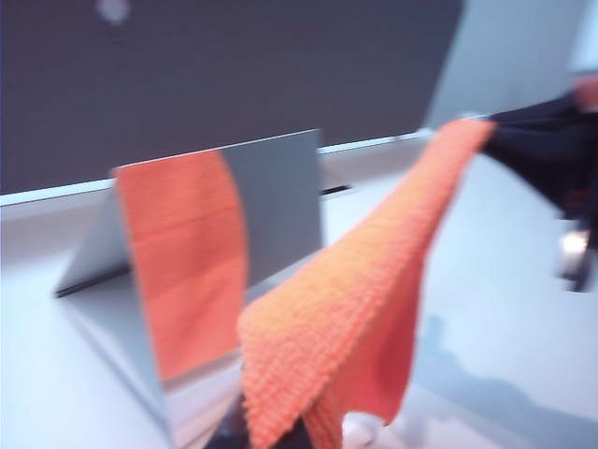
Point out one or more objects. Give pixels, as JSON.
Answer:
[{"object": "mirror", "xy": [281, 192]}, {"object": "cloth", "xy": [374, 282]}]

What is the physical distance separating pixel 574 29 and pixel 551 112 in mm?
1084

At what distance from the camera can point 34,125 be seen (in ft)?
1.69

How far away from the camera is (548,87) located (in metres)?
1.19

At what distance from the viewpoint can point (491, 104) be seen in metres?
1.32

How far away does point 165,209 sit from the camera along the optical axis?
0.28 metres

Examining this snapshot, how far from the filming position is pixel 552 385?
1.574 feet

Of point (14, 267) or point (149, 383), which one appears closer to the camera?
point (149, 383)

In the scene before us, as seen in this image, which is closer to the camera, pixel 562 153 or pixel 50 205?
pixel 562 153

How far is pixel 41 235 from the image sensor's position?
0.52 metres

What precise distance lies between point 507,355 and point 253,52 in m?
0.55

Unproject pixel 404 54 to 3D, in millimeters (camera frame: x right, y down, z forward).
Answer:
(200, -352, 879)

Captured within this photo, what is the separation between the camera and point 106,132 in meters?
0.57

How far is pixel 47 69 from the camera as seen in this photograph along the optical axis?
0.49m

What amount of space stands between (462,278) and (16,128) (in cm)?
61.4

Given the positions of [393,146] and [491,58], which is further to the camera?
[491,58]

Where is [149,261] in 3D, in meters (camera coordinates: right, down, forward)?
(-0.103, 0.024, 0.280)

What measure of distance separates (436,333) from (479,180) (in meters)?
0.56
